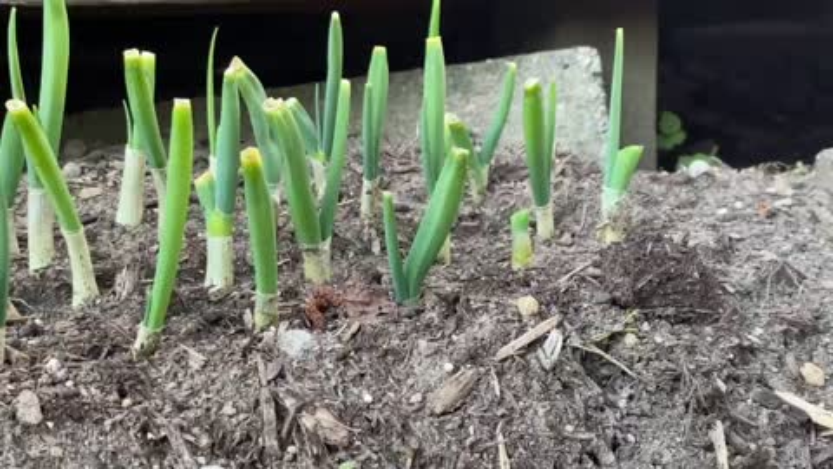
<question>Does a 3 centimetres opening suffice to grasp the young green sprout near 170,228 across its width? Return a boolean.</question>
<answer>true</answer>
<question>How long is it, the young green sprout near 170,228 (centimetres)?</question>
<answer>12.1</answer>
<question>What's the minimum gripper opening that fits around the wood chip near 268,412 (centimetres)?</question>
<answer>0.8</answer>
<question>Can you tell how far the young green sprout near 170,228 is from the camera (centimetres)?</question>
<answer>84.2</answer>
